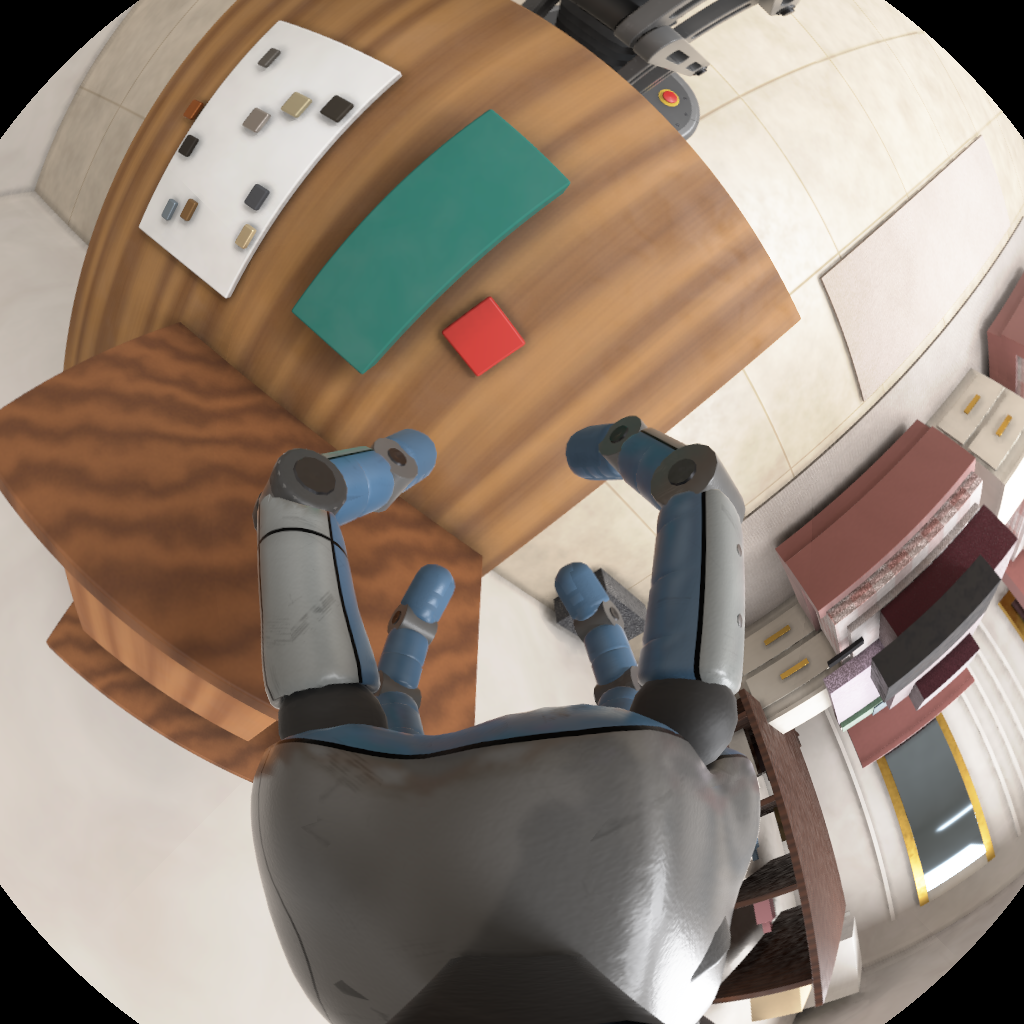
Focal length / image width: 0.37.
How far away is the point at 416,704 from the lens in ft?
0.351

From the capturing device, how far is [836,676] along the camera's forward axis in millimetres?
1129

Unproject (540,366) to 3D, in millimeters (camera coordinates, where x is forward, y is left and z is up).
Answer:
(272, -21, 109)

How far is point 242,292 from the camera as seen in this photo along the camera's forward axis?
218 millimetres

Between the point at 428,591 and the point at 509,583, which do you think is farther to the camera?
the point at 509,583

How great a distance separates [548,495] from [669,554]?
283mm

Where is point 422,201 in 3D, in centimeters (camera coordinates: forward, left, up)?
(16.5, 5.2, 17.9)

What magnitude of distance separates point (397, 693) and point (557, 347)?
248 mm

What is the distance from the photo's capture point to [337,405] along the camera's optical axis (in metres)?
0.283

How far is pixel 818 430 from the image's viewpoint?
3.643 feet

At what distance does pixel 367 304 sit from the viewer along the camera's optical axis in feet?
0.658

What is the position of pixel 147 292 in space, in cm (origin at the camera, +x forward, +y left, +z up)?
(19.5, 34.1, 20.5)

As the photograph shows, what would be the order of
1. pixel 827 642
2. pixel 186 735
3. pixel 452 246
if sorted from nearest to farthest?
pixel 452 246 → pixel 186 735 → pixel 827 642

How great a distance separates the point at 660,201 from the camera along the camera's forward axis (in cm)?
19.4

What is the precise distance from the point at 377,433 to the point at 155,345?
215 millimetres

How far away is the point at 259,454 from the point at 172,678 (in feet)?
0.771

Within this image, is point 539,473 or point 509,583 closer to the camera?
point 539,473

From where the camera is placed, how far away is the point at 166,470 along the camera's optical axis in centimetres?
16.2

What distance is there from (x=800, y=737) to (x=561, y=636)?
10.084ft

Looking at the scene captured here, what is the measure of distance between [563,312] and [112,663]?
1.927 ft

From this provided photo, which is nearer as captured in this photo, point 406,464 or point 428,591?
point 406,464

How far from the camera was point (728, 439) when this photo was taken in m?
1.146

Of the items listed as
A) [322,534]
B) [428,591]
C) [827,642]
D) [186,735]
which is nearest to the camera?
[322,534]
